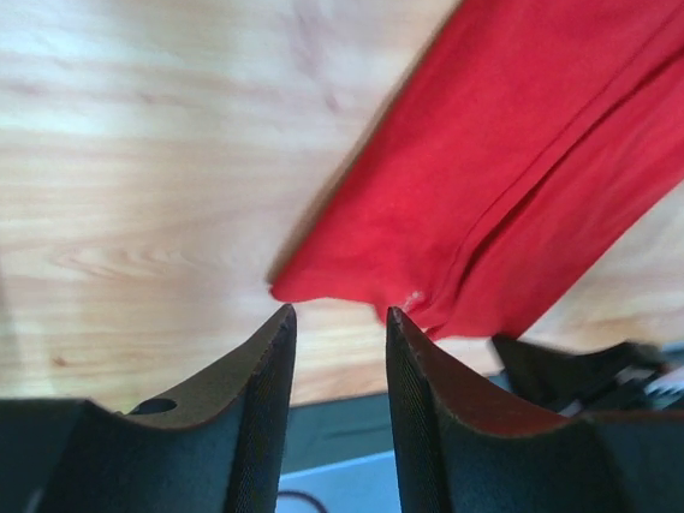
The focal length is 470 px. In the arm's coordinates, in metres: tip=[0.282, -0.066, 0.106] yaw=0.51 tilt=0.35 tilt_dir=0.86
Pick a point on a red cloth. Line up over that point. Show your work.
Red cloth: pixel (560, 103)
Going straight down, the gripper lands at: (273, 160)
Gap right in the picture ~ 0.153 m
Gap up in the picture ~ 0.008 m
Picture right, in the arm's axes = (cos(yaw), sin(yaw)) = (cos(0.51), sin(0.51)) = (0.873, 0.488)
Picture up, in the arm's axes = (-sin(yaw), cos(yaw)) = (-0.488, 0.873)
Move = gap right * picture right + gap up * picture up = 0.153 * (0.873, 0.488) + 0.008 * (-0.488, 0.873) = (0.130, 0.082) m
New position = tip + move = (0.282, -0.066) + (0.130, 0.082) = (0.412, 0.016) m
Length of the move = sqrt(0.130**2 + 0.082**2) = 0.154 m
Lined up already (within 0.02 m)? 0.154 >= 0.02, so no
